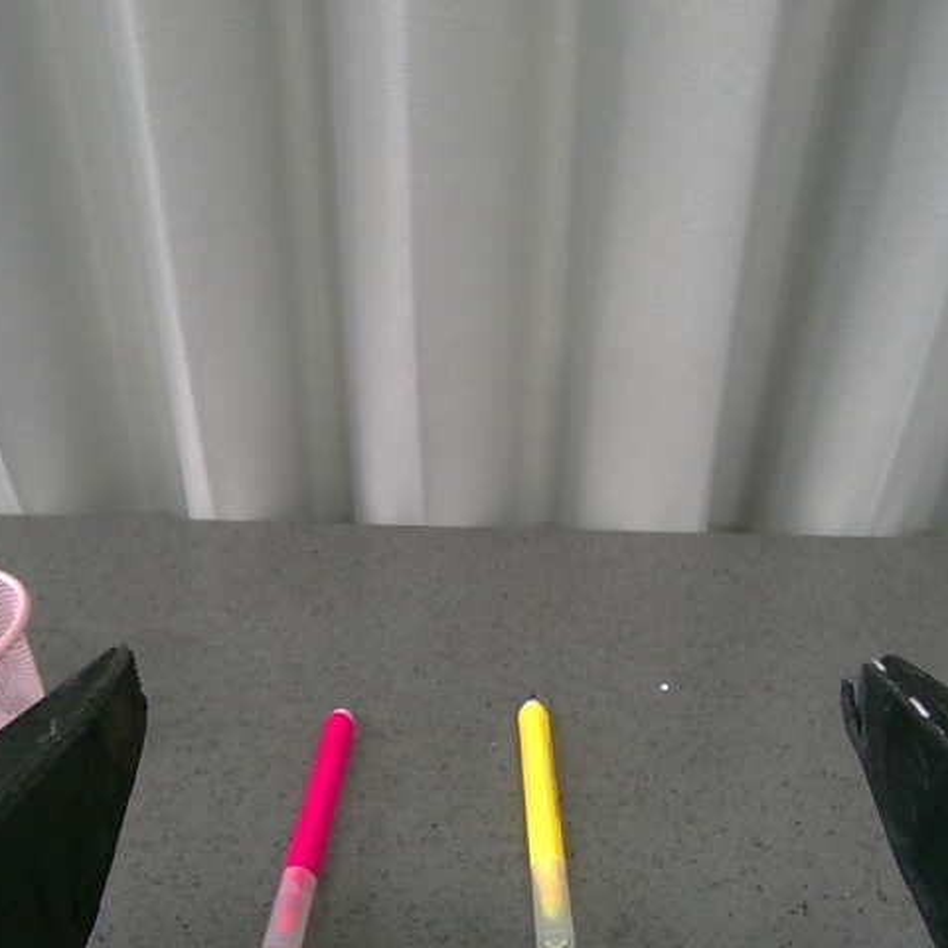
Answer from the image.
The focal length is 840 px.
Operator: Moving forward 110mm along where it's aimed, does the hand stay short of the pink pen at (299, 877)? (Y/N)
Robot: Y
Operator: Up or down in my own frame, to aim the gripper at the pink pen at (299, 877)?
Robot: down
